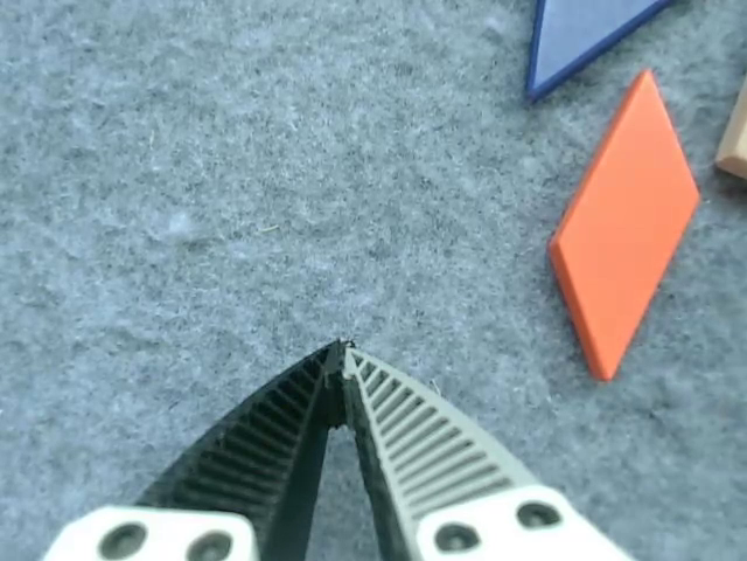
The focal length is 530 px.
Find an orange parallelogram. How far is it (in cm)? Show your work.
Position in the image: (613, 244)
Edges: (573, 199), (675, 250)
Size in pixels = √((675 - 573)² + (250 - 199)²) = 114 px
Physical size ≈ 2.6 cm
Depth = focal length · physical size / size in pixels = 530 · 2.6 / 114 = 12.1 cm
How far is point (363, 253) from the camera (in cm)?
13.6
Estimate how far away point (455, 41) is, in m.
0.139
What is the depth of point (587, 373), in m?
0.130
